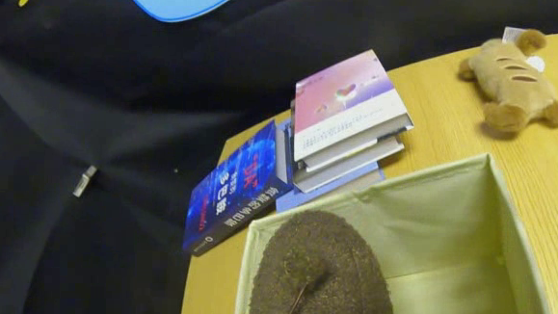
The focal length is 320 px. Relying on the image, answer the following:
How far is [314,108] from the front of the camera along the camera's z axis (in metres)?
0.475

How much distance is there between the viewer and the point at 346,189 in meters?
0.419

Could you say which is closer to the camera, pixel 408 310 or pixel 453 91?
pixel 408 310

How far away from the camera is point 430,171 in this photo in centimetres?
18.1

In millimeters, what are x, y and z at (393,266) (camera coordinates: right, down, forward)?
(109, 121, 274)

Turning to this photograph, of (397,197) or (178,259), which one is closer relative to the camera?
(397,197)

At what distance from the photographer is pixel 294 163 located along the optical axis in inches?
17.73

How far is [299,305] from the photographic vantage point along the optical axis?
0.405ft

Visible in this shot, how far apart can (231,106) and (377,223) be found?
2.154ft

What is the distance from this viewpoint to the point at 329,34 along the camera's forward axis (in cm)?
65.1

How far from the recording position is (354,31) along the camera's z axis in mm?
635

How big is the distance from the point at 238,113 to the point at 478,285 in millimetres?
727

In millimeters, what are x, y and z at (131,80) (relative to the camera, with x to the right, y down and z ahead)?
(-412, -255, 771)

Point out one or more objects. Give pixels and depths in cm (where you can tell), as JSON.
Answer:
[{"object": "brown plush toy", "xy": [512, 87], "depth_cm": 33.0}, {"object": "fuzzy brown shoe", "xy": [315, 309], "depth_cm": 11.9}, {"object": "open storage box", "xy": [522, 272]}, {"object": "blue book", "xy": [233, 196], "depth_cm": 51.0}]

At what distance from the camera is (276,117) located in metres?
0.723

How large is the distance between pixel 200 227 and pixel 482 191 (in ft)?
1.543

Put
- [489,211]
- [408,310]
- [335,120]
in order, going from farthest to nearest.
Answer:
[335,120] → [408,310] → [489,211]

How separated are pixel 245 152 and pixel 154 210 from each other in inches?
19.76
